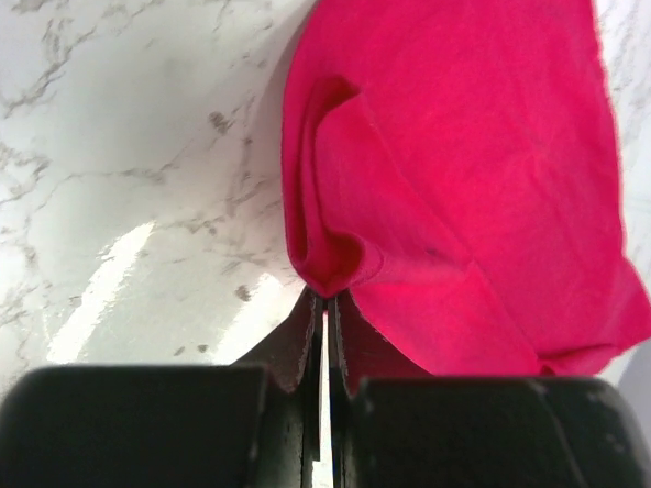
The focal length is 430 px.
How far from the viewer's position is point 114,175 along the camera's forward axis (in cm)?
16.7

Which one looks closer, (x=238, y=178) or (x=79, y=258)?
(x=79, y=258)

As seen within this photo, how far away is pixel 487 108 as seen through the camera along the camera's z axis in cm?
27.9

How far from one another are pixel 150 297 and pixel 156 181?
0.05 m

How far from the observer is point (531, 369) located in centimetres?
40.0

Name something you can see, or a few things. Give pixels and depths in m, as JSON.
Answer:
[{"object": "cloth", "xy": [456, 170], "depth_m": 0.281}]

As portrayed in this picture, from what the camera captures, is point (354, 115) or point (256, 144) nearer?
point (256, 144)

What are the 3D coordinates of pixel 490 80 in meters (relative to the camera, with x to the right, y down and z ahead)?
(0.107, -0.105, 0.274)

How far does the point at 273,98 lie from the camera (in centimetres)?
19.6

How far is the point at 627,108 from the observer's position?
1.354 feet

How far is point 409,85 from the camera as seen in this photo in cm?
24.1

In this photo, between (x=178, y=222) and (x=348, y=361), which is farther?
(x=178, y=222)

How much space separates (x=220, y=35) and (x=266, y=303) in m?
0.13

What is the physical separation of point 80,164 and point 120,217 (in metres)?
0.03

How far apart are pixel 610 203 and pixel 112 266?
41.9 cm

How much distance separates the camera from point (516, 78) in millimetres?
286

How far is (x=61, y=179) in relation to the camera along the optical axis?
0.517ft

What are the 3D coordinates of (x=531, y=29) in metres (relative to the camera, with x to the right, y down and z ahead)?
(0.138, -0.144, 0.281)
